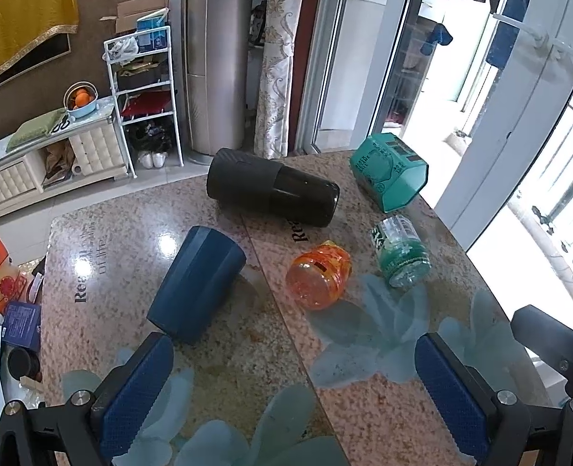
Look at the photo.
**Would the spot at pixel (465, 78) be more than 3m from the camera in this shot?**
no

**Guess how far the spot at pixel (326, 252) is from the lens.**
around 0.322m

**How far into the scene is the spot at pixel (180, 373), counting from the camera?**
around 0.274m

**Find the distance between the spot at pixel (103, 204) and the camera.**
around 0.419m

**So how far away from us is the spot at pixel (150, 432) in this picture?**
around 0.227m

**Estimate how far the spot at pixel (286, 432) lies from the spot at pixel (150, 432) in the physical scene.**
around 0.144m

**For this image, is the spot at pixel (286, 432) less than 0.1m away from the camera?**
no

